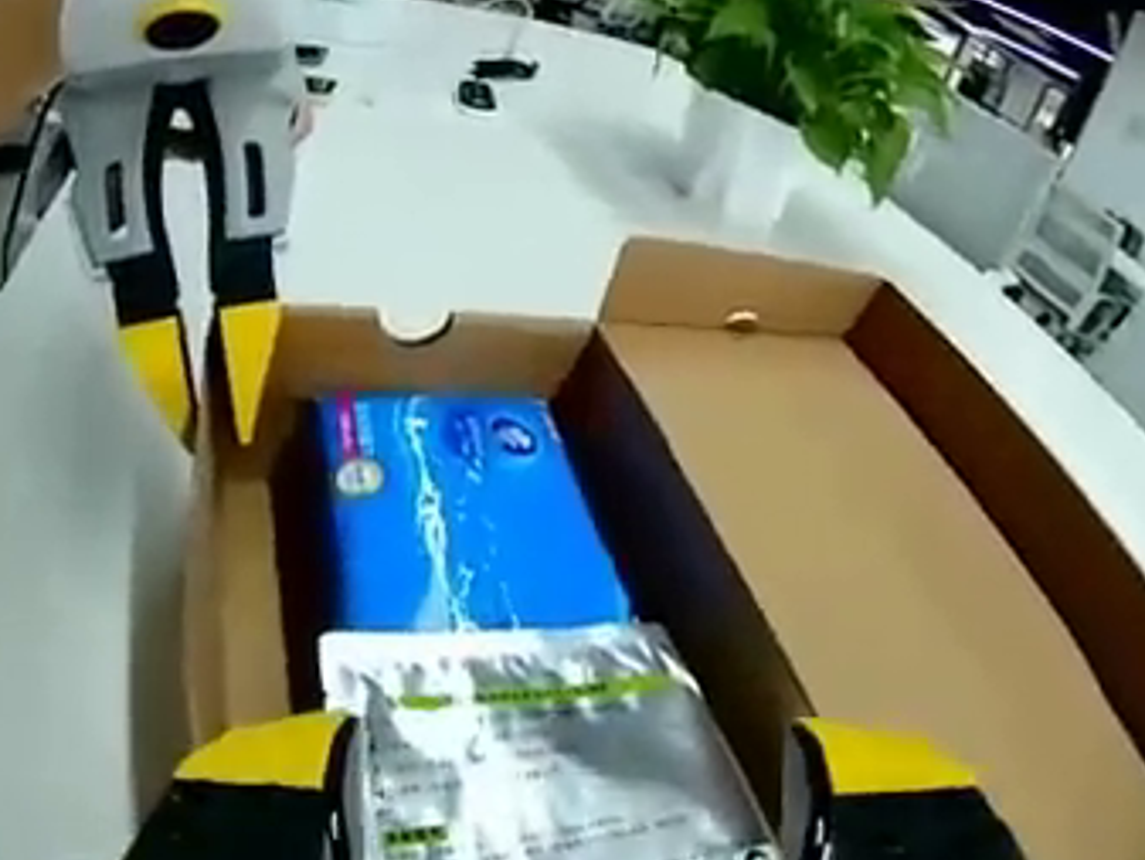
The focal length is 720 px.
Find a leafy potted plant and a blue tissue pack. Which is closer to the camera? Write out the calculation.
Leafy potted plant: at (776, 32), depth ~ 60.3 cm
Blue tissue pack: at (467, 528), depth ~ 23.1 cm
Comparison: 23.1 < 60.3
Closer: blue tissue pack
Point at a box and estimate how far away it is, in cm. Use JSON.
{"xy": [857, 545], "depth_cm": 23.2}
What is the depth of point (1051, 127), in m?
4.13
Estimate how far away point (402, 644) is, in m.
0.19
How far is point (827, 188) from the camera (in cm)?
105.3
